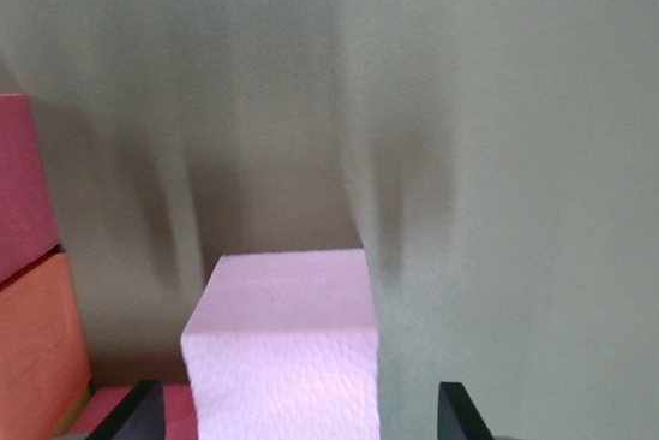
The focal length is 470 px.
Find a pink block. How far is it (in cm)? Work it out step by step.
Position in the image: (285, 385)
Edge pixels: (190, 375), (376, 366)
Apparent size = sqrt((376 - 190)^2 + (375 - 366)^2) = 186 px
Actual size ≈ 5.5 cm
Distance = focal length * actual size / apparent size = 470 * 5.5 / 186 = 13.9 cm
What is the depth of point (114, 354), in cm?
20.6
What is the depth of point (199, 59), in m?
0.17
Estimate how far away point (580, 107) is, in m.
0.17
